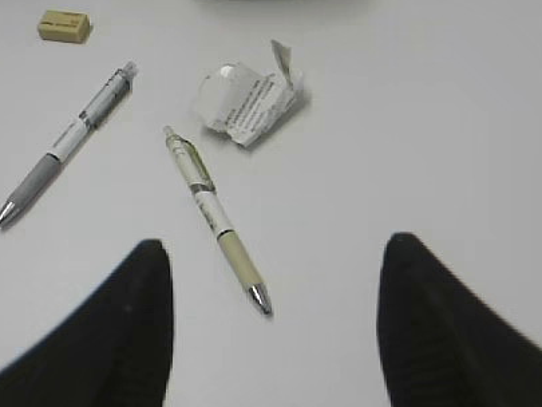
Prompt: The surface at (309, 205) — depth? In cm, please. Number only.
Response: 40

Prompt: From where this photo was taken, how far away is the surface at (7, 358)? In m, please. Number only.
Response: 0.36

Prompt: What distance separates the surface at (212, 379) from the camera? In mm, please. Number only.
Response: 345

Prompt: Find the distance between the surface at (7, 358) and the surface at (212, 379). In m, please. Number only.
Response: 0.11

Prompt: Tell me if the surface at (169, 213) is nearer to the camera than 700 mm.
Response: Yes

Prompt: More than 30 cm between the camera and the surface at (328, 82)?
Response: Yes

